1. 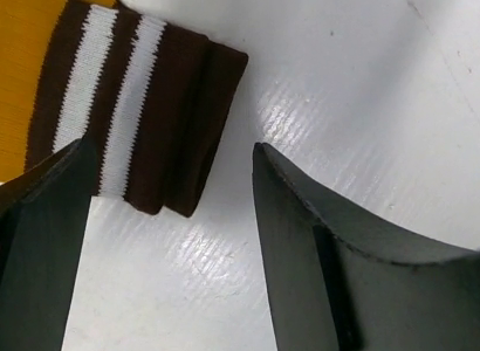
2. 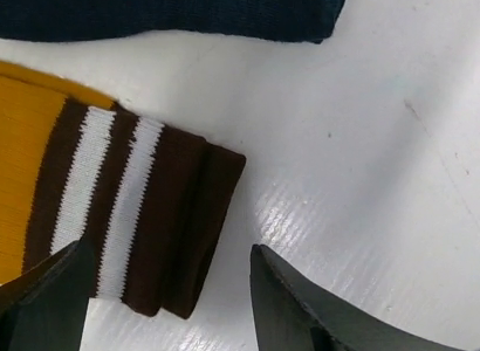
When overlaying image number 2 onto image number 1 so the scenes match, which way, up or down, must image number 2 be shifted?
Up.

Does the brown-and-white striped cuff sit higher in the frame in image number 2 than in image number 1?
No.

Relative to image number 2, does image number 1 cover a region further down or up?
Down.

